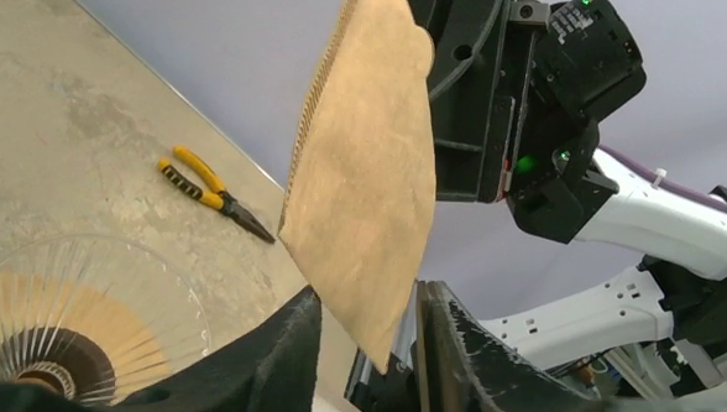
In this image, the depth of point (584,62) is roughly 11.8 in.
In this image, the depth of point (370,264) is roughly 6.5 in.
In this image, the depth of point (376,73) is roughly 5.8 in.
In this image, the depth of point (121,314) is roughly 12.2 in.
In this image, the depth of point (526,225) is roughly 15.2 in.
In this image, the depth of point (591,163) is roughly 14.8 in.
